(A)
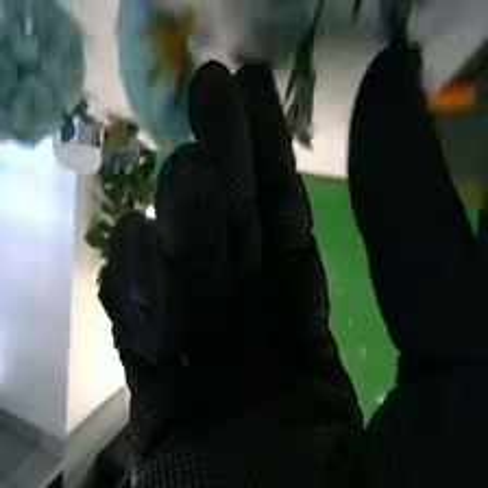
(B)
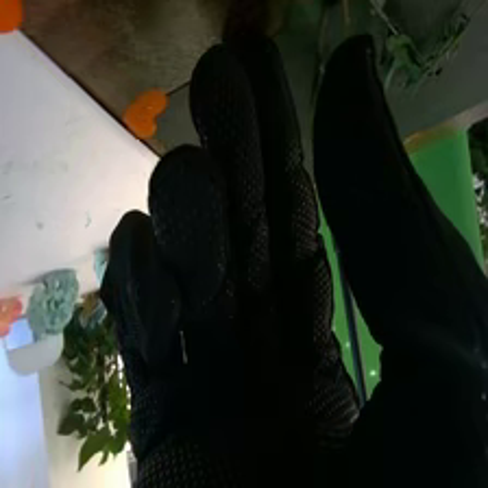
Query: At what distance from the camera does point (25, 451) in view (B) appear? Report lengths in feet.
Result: 8.0 feet
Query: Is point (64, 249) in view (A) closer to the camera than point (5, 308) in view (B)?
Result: No
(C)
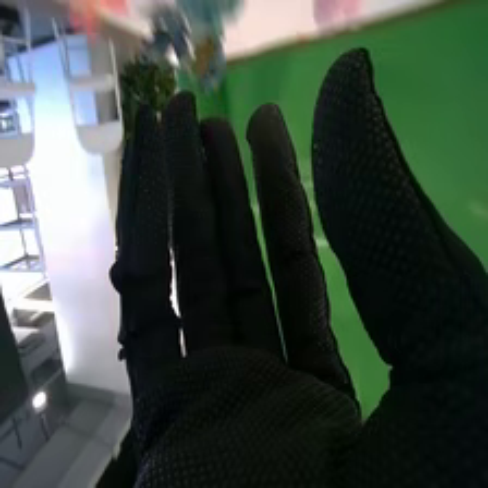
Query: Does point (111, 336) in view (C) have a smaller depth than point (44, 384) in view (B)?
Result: No
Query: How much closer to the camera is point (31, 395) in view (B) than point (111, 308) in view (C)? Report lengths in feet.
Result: 1.7 feet
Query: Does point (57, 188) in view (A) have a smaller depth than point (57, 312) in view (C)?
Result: Yes
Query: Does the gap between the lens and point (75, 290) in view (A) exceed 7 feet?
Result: Yes
